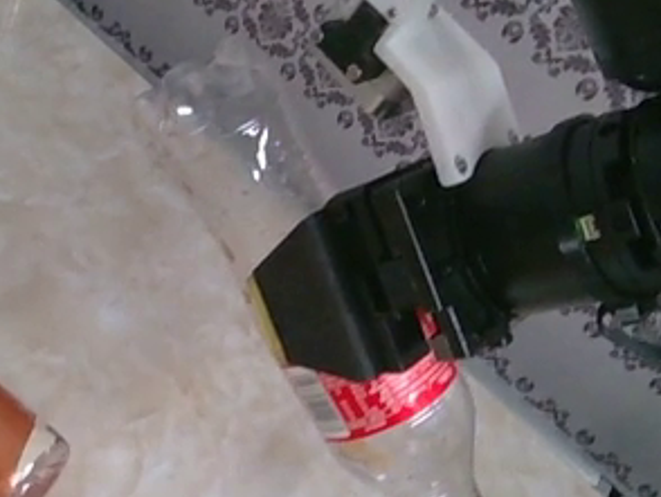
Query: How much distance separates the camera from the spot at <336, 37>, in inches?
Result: 12.1 in.
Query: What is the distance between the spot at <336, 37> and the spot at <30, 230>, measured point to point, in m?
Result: 0.303 m.
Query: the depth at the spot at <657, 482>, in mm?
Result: 705 mm.
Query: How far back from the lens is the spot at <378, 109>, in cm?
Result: 31.3 cm.
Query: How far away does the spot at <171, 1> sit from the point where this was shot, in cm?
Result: 72.5 cm.
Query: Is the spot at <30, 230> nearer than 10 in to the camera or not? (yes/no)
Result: No.
